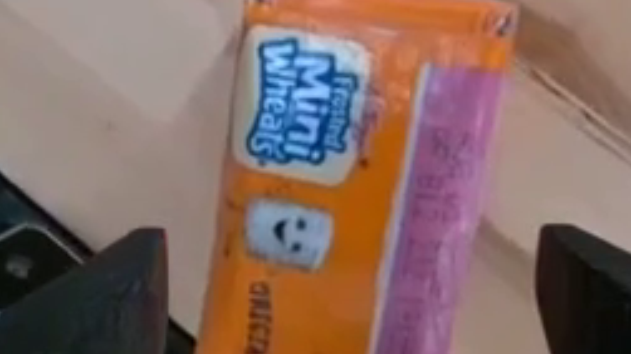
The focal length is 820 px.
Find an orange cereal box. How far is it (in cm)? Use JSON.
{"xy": [373, 64], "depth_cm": 12.1}
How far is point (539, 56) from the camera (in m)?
0.233
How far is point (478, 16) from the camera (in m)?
0.118
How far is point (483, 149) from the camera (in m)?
0.123
